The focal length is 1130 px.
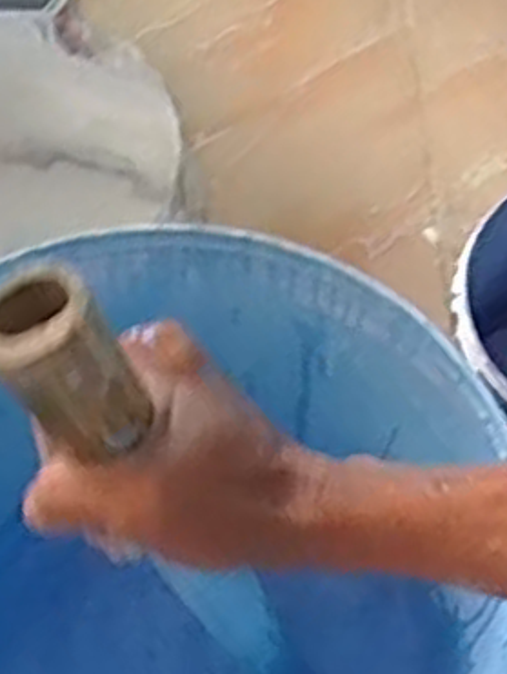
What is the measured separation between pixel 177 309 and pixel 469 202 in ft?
1.470

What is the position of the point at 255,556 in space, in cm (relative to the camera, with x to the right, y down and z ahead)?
(0.1, 7.5, 37.9)

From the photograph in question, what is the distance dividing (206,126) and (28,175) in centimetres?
16.0

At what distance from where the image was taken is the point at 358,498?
385 mm

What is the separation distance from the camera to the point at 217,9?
1031 millimetres

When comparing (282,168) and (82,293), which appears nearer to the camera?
(82,293)

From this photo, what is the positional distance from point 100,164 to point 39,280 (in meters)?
0.600

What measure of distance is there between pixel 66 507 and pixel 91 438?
0.030m

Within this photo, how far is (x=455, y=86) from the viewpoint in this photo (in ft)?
3.225

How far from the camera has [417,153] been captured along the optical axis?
3.128ft

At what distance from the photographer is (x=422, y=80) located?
0.990 meters

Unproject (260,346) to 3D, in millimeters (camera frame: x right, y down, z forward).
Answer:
(4, 5, 556)

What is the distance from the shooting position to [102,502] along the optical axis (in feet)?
1.197

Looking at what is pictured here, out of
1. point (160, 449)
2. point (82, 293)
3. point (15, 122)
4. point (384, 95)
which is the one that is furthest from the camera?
point (384, 95)

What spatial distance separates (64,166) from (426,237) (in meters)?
0.296

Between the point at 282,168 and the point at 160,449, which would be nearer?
the point at 160,449

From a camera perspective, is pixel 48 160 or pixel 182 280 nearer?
pixel 182 280

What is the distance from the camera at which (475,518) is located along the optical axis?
0.371m

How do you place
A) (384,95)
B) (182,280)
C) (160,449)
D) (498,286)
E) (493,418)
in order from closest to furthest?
1. (160,449)
2. (493,418)
3. (182,280)
4. (498,286)
5. (384,95)

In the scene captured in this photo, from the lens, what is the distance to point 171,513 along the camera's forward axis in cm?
36.7

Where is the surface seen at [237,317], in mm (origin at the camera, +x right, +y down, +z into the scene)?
(-8, -9, 538)

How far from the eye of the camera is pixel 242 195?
0.956 metres
